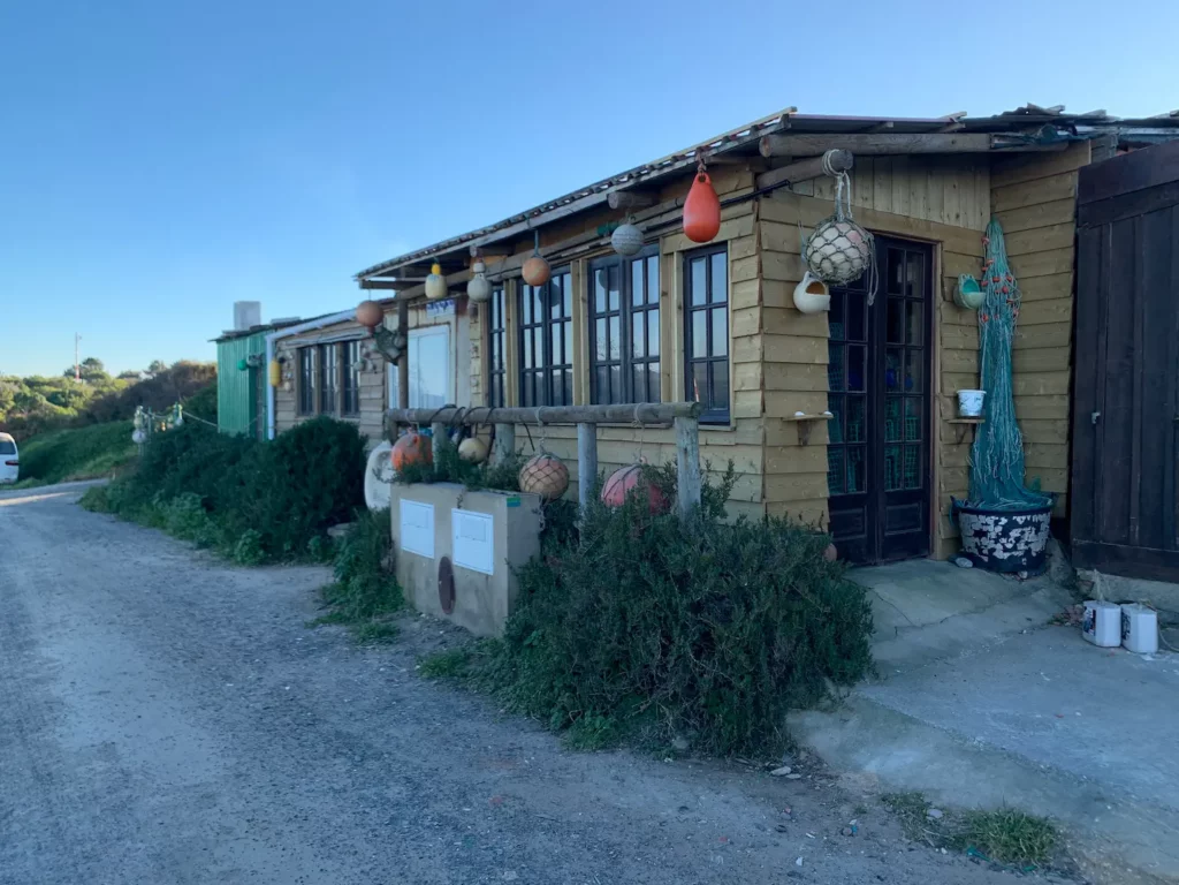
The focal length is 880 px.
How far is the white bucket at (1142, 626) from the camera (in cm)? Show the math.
Opposite edges: (1140, 603), (1140, 654)
Real size ≈ 29.1 cm
Size in pixels = 654 − 603 = 51 px
Distance from the camera = focal length × real size ÷ size in pixels = 880 × 29.1 ÷ 51 = 502.1 cm
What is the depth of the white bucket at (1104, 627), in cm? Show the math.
Opposite edges: (1101, 601), (1102, 647)
Real size ≈ 27.3 cm
Size in pixels = √((1102 − 1101)² + (647 − 601)²) = 46 px
Distance from the camera = focal length × real size ÷ size in pixels = 880 × 27.3 ÷ 46 = 522.3 cm
